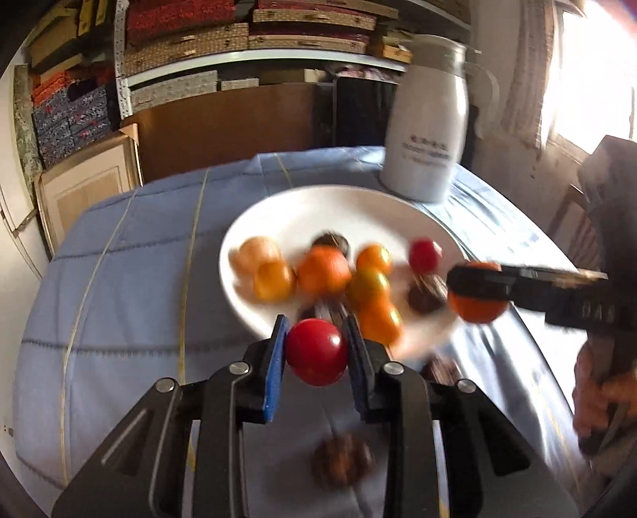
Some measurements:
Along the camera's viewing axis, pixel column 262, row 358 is 9.0 centimeters out.
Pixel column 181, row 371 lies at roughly 16.9 centimeters from the camera.
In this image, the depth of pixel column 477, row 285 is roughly 11.5 centimeters.
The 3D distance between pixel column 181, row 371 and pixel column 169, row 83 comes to 111.3 centimeters.
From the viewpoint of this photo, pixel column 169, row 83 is 68.8 centimeters away.
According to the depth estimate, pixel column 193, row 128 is 82.4 centimeters from the camera.
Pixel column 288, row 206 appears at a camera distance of 30.9 centimeters.
